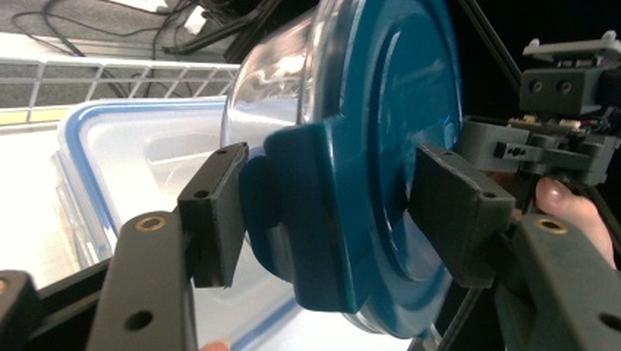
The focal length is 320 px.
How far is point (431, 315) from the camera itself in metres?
0.15

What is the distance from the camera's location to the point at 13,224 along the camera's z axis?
291mm

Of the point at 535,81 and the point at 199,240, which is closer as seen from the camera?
the point at 199,240

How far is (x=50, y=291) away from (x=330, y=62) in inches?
3.35

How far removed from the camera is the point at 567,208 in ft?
0.65

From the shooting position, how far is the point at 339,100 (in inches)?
3.42

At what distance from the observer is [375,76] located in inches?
3.82

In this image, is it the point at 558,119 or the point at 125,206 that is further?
the point at 125,206

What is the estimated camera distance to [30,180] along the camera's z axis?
1.016 feet

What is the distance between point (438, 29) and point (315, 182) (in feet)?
0.37

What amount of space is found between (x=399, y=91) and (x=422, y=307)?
93 mm

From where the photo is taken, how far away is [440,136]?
0.17 m

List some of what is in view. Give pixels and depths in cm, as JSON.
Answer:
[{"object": "lid", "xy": [396, 146], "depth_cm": 11.4}]

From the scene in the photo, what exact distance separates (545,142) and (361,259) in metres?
0.14

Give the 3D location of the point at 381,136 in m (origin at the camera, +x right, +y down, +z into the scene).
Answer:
(0.022, -0.012, 0.100)

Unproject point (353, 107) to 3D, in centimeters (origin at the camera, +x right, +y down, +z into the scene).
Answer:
(1.2, -1.9, 9.0)

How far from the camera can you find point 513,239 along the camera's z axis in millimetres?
74

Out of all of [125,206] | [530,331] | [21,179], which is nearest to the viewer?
[530,331]
